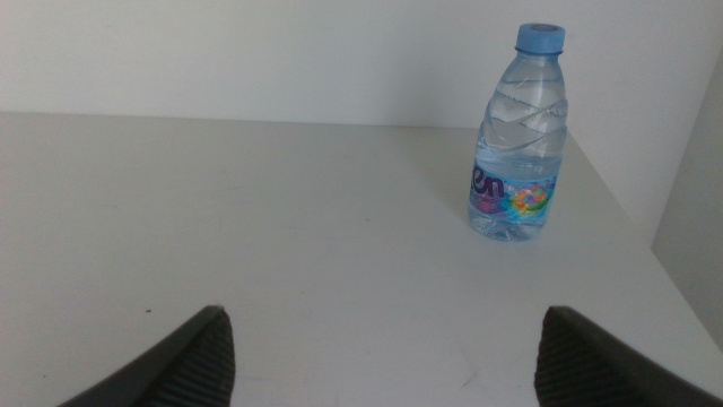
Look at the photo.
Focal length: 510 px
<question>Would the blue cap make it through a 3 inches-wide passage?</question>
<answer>Yes.</answer>
